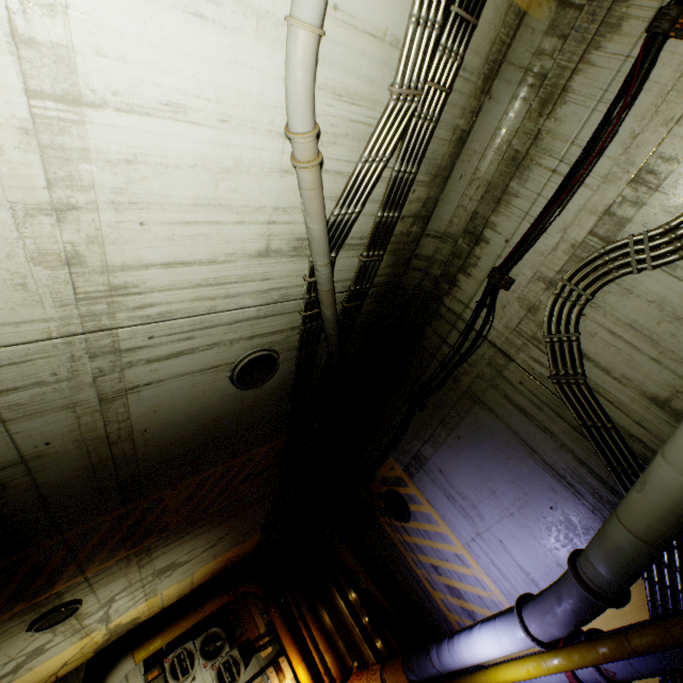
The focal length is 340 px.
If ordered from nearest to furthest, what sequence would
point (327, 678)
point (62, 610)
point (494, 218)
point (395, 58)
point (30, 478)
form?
1. point (395, 58)
2. point (30, 478)
3. point (494, 218)
4. point (62, 610)
5. point (327, 678)

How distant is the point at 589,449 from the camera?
15.8 feet

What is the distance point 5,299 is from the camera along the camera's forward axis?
2812 mm

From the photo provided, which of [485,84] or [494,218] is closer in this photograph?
[485,84]

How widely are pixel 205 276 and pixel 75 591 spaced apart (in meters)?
7.37

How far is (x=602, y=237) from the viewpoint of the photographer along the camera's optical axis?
421 centimetres

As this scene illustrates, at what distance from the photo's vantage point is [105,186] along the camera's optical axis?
2.71 m

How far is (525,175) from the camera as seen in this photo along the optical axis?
15.5ft

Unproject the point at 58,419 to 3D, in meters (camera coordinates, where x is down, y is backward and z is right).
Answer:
(0.89, -3.88, -3.22)

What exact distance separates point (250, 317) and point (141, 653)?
37.5 ft

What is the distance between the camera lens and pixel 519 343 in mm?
5270

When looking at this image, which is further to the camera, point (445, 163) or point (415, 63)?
point (445, 163)

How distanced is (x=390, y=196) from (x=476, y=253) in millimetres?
1862

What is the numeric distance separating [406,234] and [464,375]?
2691mm

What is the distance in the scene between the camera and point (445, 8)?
3.22 metres

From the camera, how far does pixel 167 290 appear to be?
3617 mm

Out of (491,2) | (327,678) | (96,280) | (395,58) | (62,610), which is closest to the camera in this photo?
(96,280)

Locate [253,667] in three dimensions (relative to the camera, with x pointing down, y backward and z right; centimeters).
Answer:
(1014, -1062, -274)

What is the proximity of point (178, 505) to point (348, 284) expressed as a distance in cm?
561

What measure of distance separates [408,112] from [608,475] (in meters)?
5.36

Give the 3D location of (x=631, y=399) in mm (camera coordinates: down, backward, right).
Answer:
(738, -4336, 3679)

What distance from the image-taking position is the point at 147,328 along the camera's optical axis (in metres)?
3.78

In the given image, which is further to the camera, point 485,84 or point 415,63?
point 485,84
